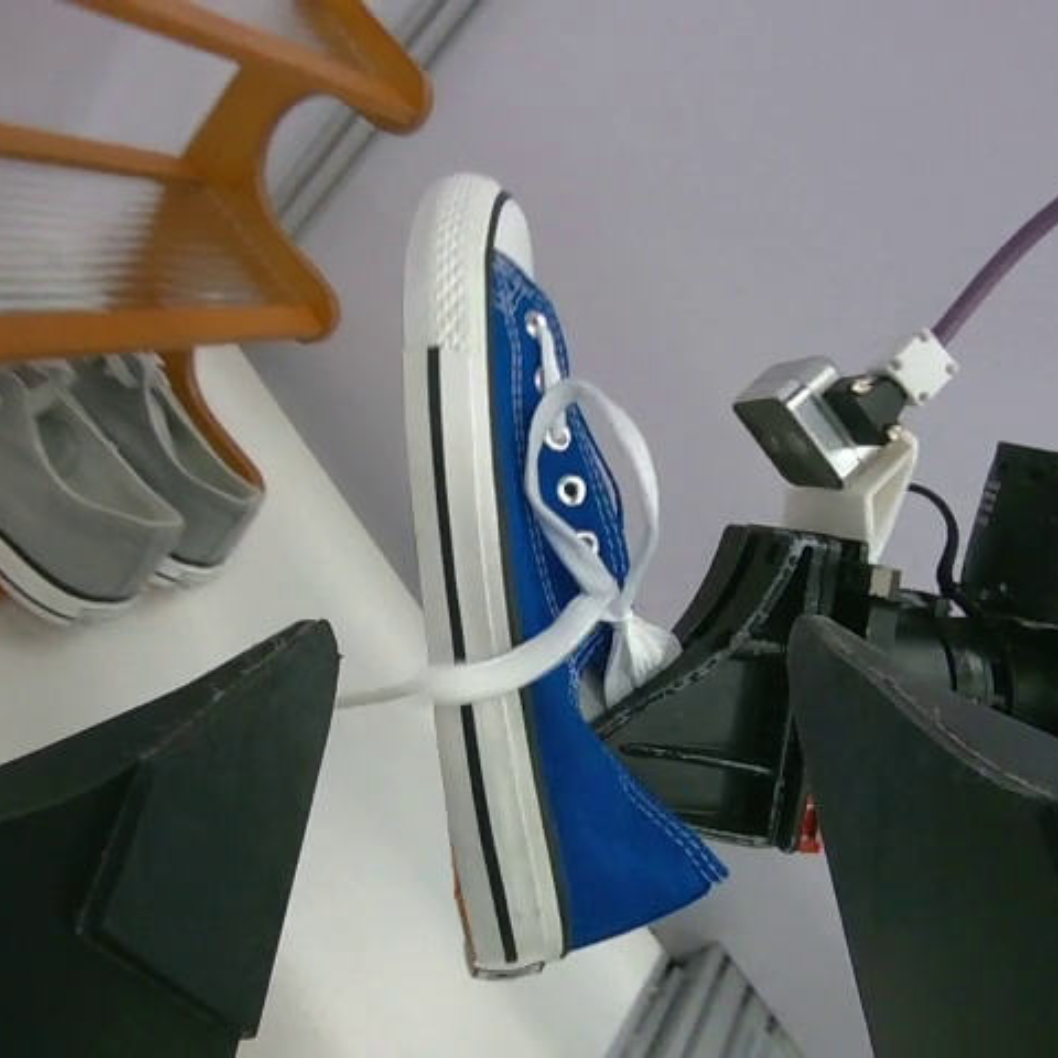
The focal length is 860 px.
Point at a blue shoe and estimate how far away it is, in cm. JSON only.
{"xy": [569, 858], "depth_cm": 22.2}
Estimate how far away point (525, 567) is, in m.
0.228
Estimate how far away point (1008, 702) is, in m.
0.286
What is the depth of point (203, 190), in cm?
54.5
